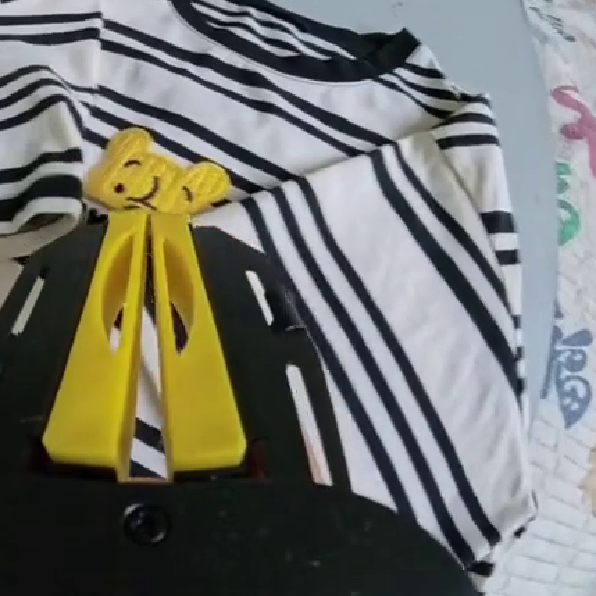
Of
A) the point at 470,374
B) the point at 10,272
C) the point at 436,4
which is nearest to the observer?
the point at 10,272

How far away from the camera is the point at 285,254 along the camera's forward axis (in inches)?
10.43

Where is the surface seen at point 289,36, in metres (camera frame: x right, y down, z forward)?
(0.009, -0.258, 0.348)

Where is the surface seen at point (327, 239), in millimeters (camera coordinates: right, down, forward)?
(21, -40, 281)

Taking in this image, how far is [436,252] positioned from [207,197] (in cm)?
18.3

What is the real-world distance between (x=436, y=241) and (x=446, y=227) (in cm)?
1.8

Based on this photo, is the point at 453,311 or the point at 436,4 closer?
the point at 453,311

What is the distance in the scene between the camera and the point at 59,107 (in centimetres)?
22.7

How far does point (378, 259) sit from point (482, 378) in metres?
0.12

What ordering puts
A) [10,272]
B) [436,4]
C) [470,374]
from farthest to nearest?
[436,4] > [470,374] > [10,272]

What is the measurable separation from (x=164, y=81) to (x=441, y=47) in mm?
379

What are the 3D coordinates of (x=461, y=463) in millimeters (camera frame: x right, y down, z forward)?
(122, 116, 269)

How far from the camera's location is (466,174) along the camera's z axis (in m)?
0.33

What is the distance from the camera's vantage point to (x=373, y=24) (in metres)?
0.42

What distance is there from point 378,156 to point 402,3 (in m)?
0.34

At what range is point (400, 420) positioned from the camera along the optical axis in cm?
26.4

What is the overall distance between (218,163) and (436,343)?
20.5 cm

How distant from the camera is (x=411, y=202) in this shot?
0.32 meters

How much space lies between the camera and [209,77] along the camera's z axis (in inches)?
11.75

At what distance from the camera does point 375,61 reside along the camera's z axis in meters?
0.37

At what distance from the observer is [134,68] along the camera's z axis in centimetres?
27.6

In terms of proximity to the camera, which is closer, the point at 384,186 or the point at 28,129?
the point at 28,129
